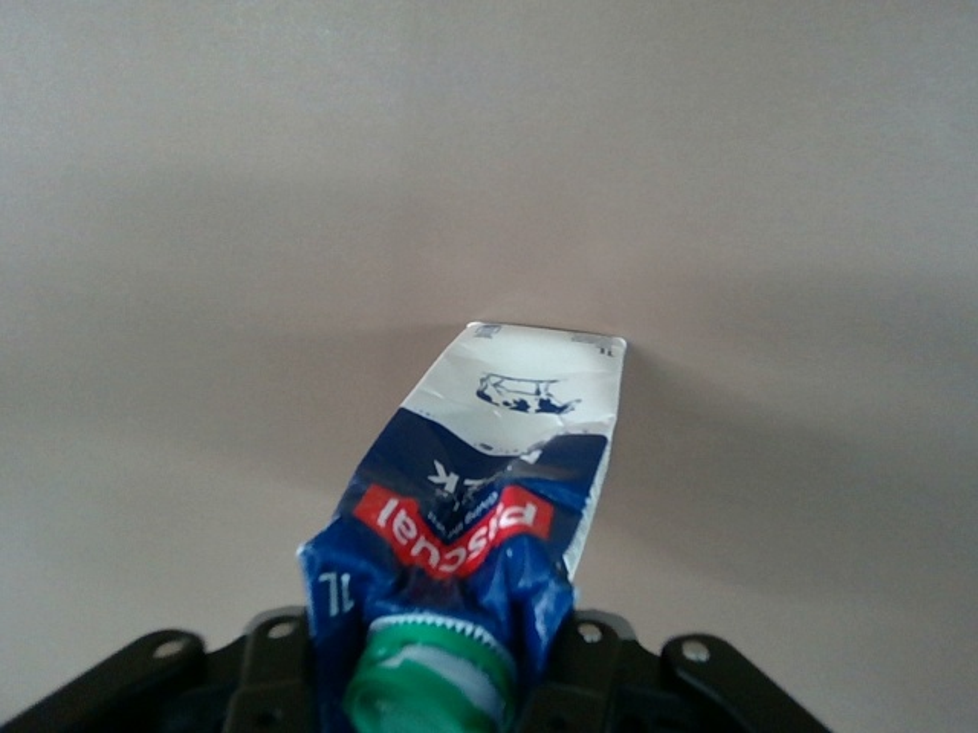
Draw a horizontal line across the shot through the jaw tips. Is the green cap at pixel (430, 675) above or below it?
Below.
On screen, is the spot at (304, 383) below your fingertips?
No.
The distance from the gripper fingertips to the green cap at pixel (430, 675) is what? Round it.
6 centimeters.
